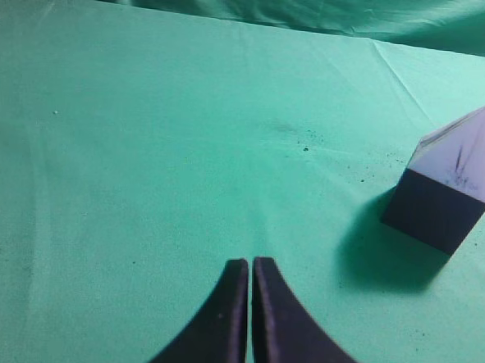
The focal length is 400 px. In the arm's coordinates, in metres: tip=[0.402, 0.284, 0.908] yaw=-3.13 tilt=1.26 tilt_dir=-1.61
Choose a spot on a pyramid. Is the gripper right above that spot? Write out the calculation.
Pyramid: at (463, 156)
Where the gripper would land: below the picture
Gap right in the picture: about 0.178 m
Gap up in the picture: about 0.186 m
Picture right, in the arm's axes = (cos(yaw), sin(yaw)) = (cos(-3.13), sin(-3.13)) = (-1.000, -0.012)
Picture up, in the arm's axes = (-sin(yaw), cos(yaw)) = (0.012, -1.000)
Move = gap right * picture right + gap up * picture up = 0.178 * (-1.000, -0.012) + 0.186 * (0.012, -1.000) = (-0.176, -0.188) m
Goal = tip + move = (0.402, 0.284) + (-0.176, -0.188) = (0.226, 0.096) m
Length of the move = sqrt((-0.176)^2 + (-0.188)^2) = 0.258 m
Lined up (within 0.02 m)? 0.258 >= 0.02, so no
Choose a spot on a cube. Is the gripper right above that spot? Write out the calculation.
Cube: at (433, 210)
Where the gripper would land: below the picture
Gap right in the picture: about 0.162 m
Gap up in the picture: about 0.160 m
Picture right, in the arm's axes = (cos(yaw), sin(yaw)) = (cos(-3.13), sin(-3.13)) = (-1.000, -0.012)
Picture up, in the arm's axes = (-sin(yaw), cos(yaw)) = (0.012, -1.000)
Move = gap right * picture right + gap up * picture up = 0.162 * (-1.000, -0.012) + 0.160 * (0.012, -1.000) = (-0.160, -0.162) m
Goal = tip + move = (0.402, 0.284) + (-0.160, -0.162) = (0.242, 0.122) m
Length of the move = sqrt((-0.160)^2 + (-0.162)^2) = 0.228 m
Lined up (within 0.02 m)? 0.228 >= 0.02, so no
